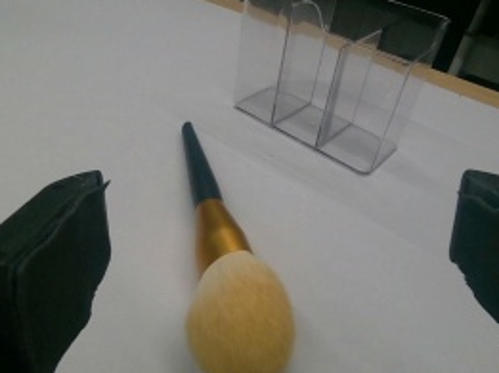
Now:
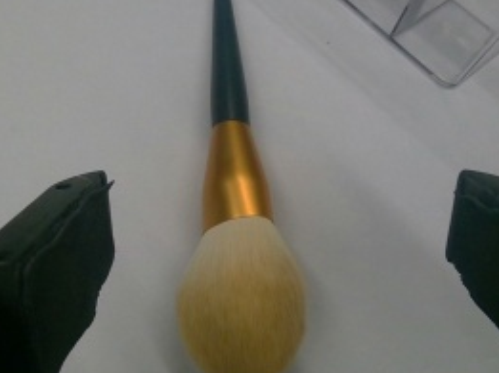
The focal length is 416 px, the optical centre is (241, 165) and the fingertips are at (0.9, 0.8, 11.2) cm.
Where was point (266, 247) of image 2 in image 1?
[255, 263]
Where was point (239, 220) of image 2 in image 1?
[230, 254]
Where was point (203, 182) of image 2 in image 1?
[194, 244]
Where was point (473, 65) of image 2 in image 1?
[377, 160]
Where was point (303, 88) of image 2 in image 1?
[258, 183]
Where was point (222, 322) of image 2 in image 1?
[229, 316]
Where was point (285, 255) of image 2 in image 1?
[270, 270]
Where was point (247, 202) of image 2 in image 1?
[233, 245]
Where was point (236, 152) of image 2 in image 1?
[218, 216]
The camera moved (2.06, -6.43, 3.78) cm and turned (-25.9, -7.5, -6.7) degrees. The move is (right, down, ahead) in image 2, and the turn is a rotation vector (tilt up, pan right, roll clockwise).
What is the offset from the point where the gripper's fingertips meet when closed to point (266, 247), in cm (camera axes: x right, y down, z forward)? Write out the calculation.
Match in image 1: (255, 263)
Lens distortion: small
With the camera's turn undone = (255, 263) rotated by (25.9, 7.5, 6.7) degrees = (310, 76)
Disparity in y = 76 - 247 = -171 px
Pixels from centre = 76 - 165 = -89 px
Depth = (focal length * move down - pixels from centre * move ahead) / disparity = (416 * (-6.43) - (-89) * 3.78) / (-171) = (-2674.88 - (-336.42)) / (-171) = -2338.46 / (-171) = 13.7 cm
Right of the camera = (x - centre x) * depth / focal length = (266 - 241) * 13.7 / 416 = 0.8 cm
Down from the camera = (y - centre y) * depth / focal length = (247 - 165) * 13.7 / 416 = 2.7 cm
From the fingertips = (right, down, depth) - fingertips = (0.8, 2.7, 13.7) - (0.9, 0.8, 11.2) = (-0.1, 1.9, 2.5) cm
Between the fingers? no
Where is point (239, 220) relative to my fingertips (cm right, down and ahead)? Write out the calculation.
Match in image 1: (230, 254)
Lens distortion: small
With the camera's turn undone = (230, 254) rotated by (25.9, 7.5, 6.7) degrees = (286, 64)
Disparity in y = 64 - 220 = -156 px
Pixels from centre = 64 - 165 = -101 px
Depth = (focal length * move down - pixels from centre * move ahead) / disparity = (416 * (-6.43) - (-101) * 3.78) / (-156) = (-2674.88 - (-381.78)) / (-156) = -2293.1 / (-156) = 14.7 cm
Right of the camera = (x - centre x) * depth / focal length = (239 - 241) * 14.7 / 416 = -0.1 cm
Down from the camera = (y - centre y) * depth / focal length = (220 - 165) * 14.7 / 416 = 1.9 cm
From the fingertips = (right, down, depth) - fingertips = (-0.1, 1.9, 14.7) - (0.9, 0.8, 11.2) = (-1.0, 1.1, 3.5) cm
Between the fingers? no
